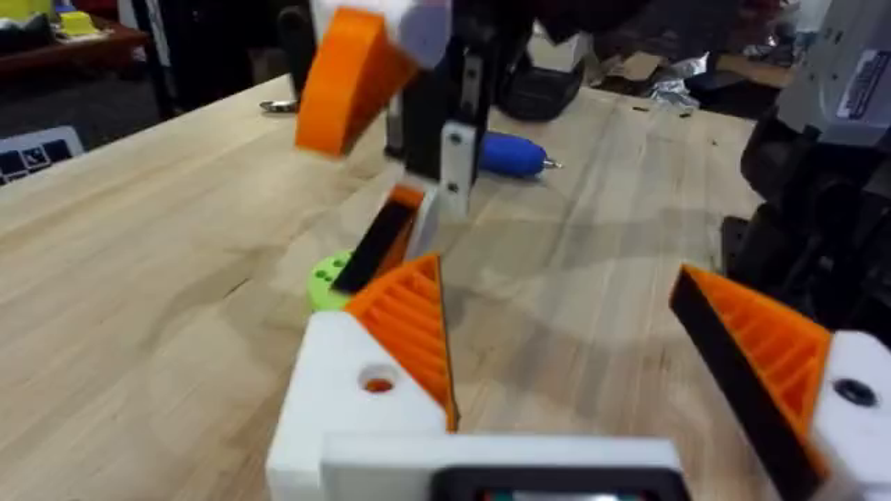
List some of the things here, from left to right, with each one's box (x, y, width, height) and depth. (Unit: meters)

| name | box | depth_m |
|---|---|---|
| yellow plastic object | [60, 11, 37, 25] | 1.336 |
| lime green round object | [308, 252, 44, 60] | 0.392 |
| blue screwdriver | [480, 132, 82, 45] | 0.596 |

